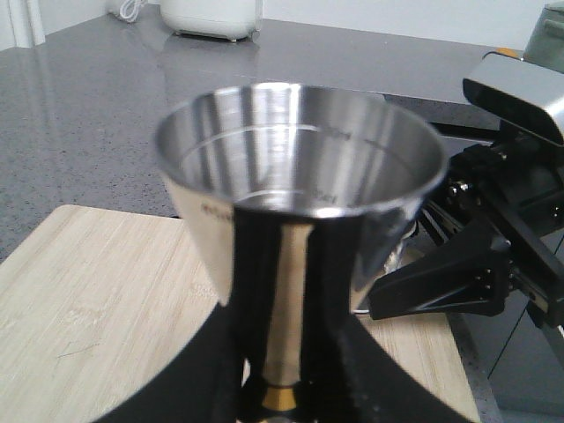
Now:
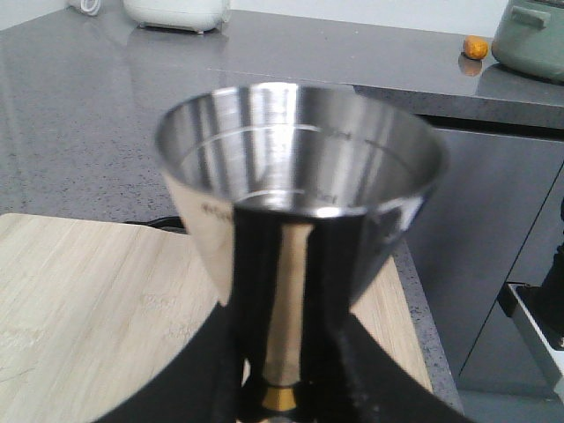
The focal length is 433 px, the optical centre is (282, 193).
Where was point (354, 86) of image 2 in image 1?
[384, 95]
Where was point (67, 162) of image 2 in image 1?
[114, 160]
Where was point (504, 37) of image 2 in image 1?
[536, 50]
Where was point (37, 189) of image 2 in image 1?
[88, 184]
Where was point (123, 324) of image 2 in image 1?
[177, 309]
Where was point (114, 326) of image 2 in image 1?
[168, 310]
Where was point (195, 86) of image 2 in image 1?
hidden
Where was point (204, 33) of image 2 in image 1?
[237, 41]
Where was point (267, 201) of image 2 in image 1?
moved
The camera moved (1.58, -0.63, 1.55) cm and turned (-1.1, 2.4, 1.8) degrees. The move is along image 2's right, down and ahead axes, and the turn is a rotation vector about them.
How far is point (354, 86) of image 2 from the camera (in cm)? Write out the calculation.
In image 1: (384, 95)
Lens distortion: small
With the camera's turn undone = (384, 95) rotated by (1.1, -2.4, -1.8) degrees = (362, 84)
Parallax in x = 362 - 354 = 8 px, too small to triangulate
Depth ≈ 73.2 cm
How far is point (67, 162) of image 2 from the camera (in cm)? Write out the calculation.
In image 1: (114, 160)
Lens distortion: small
With the camera's turn undone = (114, 160) rotated by (1.1, -2.4, -1.8) degrees = (91, 157)
Parallax in x = 91 - 67 = 24 px
Pixels from centre = 91 - 282 = -191 px
Depth = (focal length × move right - pixels from centre × move ahead) / parallax = (433 × 1.58 - (-191) × 1.55) / 24 = (684.14 - (-296.05)) / 24 = 980.19 / 24 = 40.8 cm
